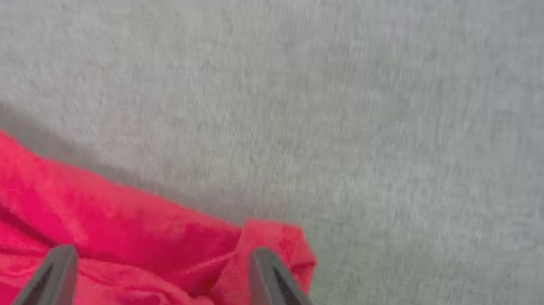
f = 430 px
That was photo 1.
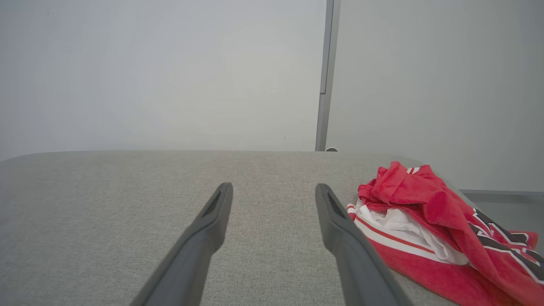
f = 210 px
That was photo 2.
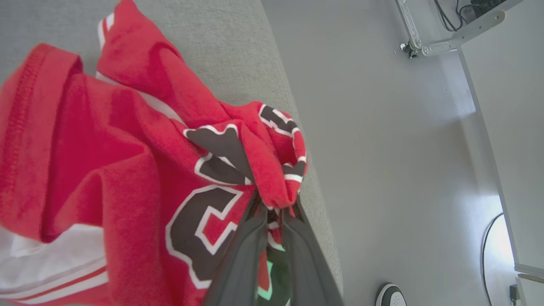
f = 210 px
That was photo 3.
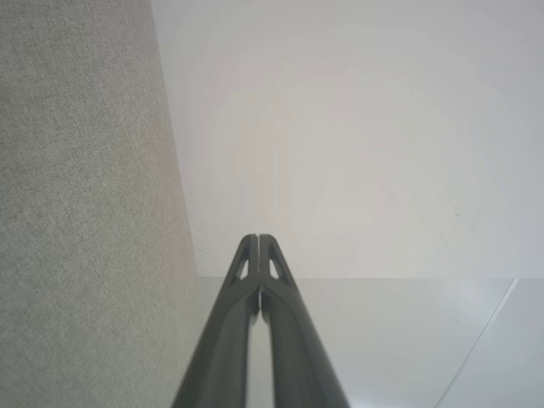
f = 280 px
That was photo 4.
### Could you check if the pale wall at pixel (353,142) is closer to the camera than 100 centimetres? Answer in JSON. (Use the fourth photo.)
{"answer": true}

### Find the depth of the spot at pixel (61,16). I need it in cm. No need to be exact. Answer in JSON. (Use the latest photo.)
{"answer_cm": 17}

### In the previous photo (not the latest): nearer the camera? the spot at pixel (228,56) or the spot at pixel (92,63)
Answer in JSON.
{"answer": "spot at pixel (92,63)"}

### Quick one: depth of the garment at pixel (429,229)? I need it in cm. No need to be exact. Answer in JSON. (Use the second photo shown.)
{"answer_cm": 22}

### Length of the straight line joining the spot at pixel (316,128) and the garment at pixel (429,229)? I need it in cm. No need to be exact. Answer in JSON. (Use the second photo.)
{"answer_cm": 46}

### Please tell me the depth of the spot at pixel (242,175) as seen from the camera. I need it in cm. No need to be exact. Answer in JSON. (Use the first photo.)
{"answer_cm": 17}

